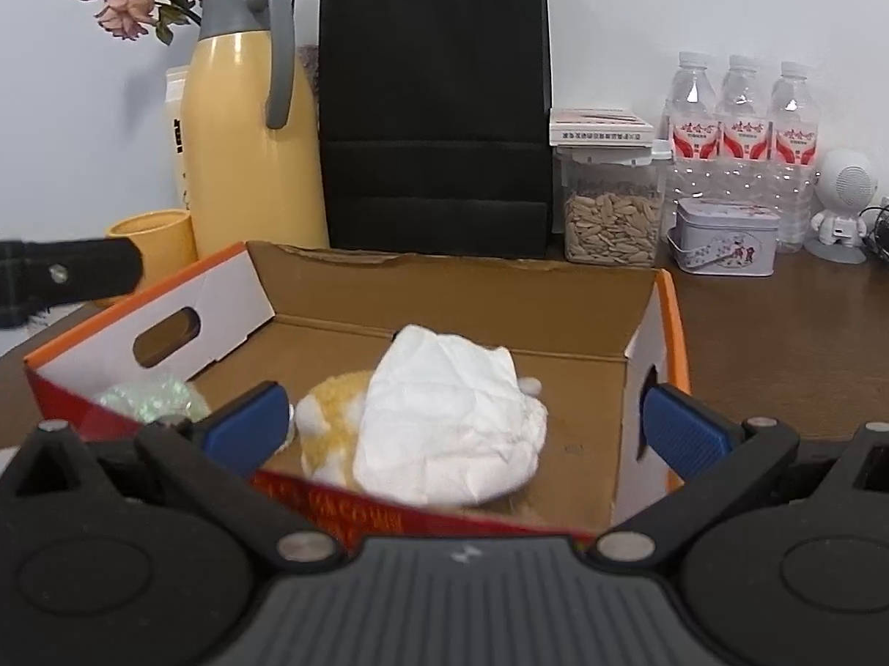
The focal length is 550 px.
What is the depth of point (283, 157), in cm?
47.6
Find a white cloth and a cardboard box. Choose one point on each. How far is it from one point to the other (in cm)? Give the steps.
White cloth: pixel (452, 432), depth ≈ 21.3 cm
Cardboard box: pixel (253, 313), depth ≈ 41.9 cm
Gap in the image plane ≈ 17.2 cm
Depth gap = 41.9 - 21.3 = 20.6 cm
Straight-line distance = √(gap in the image plane² + depth gap²) = √(17.2² + 20.6²) = 26.8 cm
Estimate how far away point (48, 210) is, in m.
0.885
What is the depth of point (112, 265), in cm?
14.2
